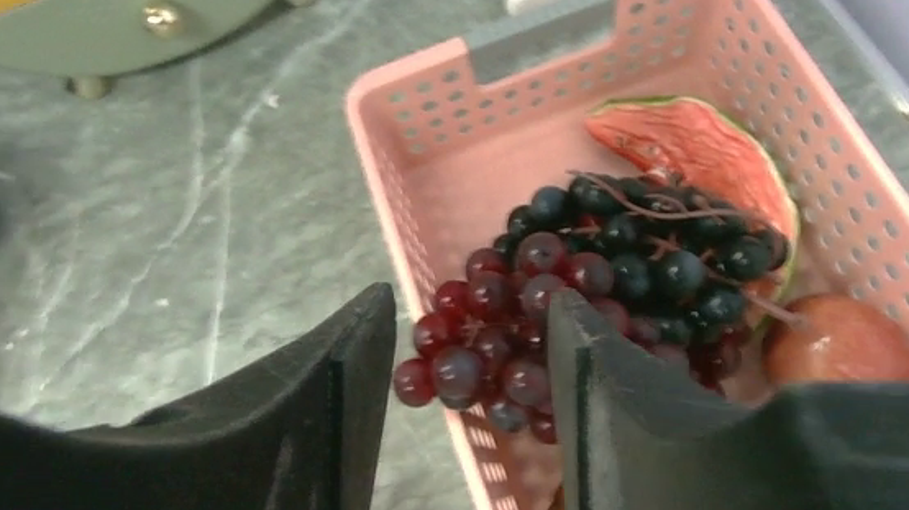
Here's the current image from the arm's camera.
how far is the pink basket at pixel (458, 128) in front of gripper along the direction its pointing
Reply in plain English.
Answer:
Ignoring sideways offset, the pink basket at pixel (458, 128) is ahead of the fingertips along the tool axis by 7.4 inches.
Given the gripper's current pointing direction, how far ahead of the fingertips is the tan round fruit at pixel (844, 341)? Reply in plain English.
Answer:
The gripper's remaining advance to be level with the tan round fruit at pixel (844, 341) is 2.1 inches.
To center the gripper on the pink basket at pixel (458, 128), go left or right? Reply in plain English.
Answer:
The pink basket at pixel (458, 128) is positioned to the gripper's left.
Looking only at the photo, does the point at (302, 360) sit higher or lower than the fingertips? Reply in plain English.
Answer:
The point at (302, 360) is lower in the photo.
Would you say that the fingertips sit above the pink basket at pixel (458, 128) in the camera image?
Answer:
No.
